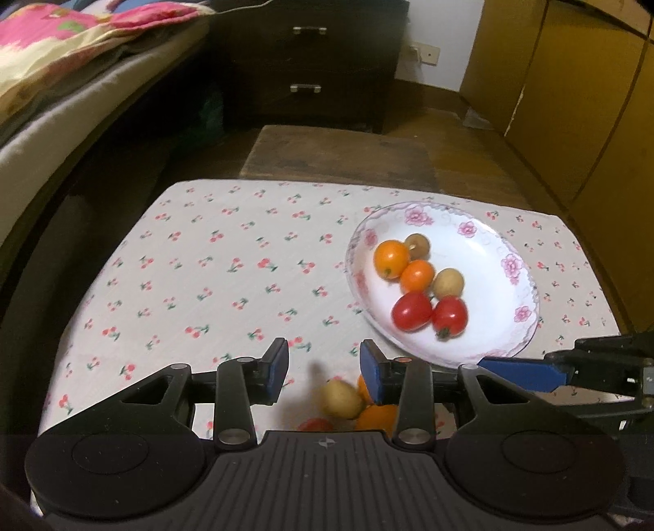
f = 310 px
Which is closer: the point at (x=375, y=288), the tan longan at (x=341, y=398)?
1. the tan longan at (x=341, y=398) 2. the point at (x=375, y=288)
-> 1
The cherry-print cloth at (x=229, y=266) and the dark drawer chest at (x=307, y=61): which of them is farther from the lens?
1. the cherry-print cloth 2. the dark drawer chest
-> 2
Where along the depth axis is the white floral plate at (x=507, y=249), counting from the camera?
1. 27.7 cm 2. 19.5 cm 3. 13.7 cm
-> 1
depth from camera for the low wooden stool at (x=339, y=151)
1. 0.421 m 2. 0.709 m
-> 1
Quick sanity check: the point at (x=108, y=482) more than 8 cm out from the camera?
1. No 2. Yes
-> 1
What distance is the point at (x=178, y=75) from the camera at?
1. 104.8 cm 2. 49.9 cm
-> 2
